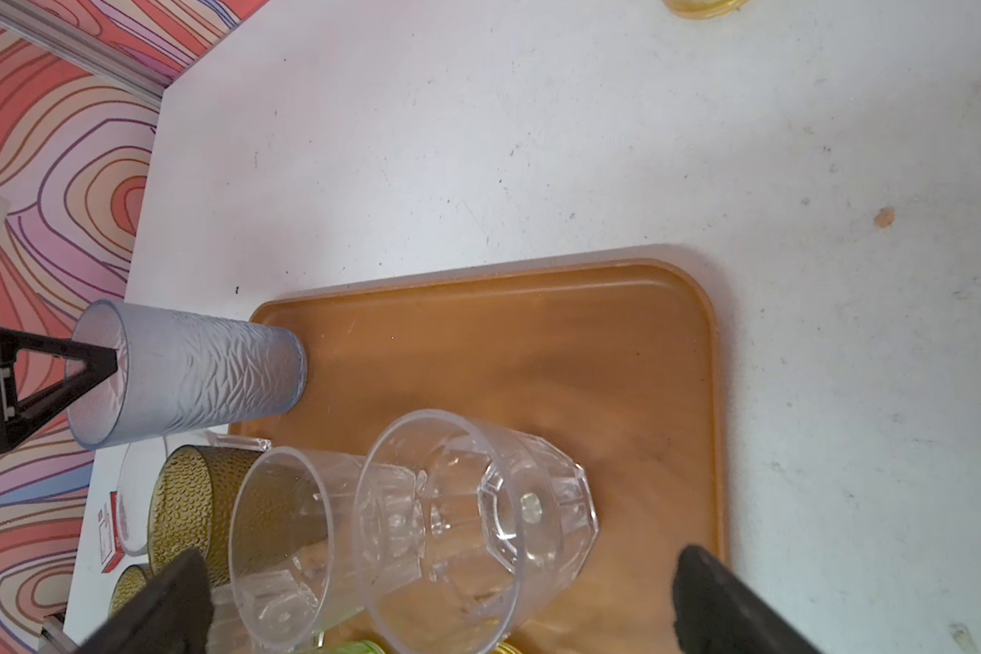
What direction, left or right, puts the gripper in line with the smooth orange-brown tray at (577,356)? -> right
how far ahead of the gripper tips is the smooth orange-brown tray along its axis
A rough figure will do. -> ~153 millimetres
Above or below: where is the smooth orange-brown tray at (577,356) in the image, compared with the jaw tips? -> above
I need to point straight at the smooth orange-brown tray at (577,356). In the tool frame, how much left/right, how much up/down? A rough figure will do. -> right 77 millimetres; down 57 millimetres
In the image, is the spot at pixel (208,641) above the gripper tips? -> no
